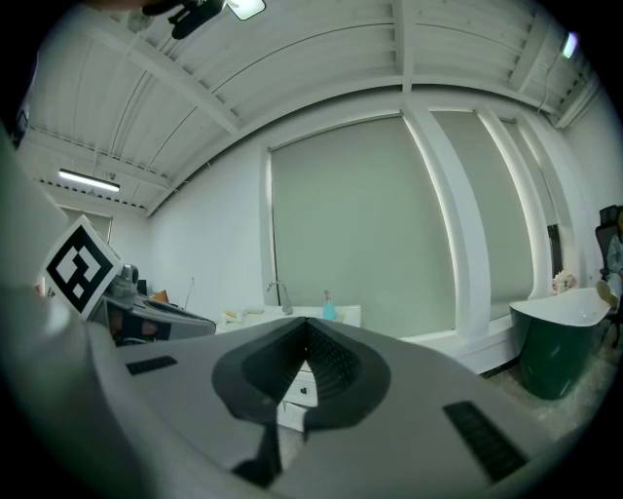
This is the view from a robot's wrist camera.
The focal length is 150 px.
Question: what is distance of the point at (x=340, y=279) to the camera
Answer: 1.163m.

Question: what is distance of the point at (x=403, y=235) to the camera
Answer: 1.021m.

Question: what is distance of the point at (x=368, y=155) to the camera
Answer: 1.148m.

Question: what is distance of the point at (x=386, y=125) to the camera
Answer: 1.097m.

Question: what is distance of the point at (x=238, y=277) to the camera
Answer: 1.280m.

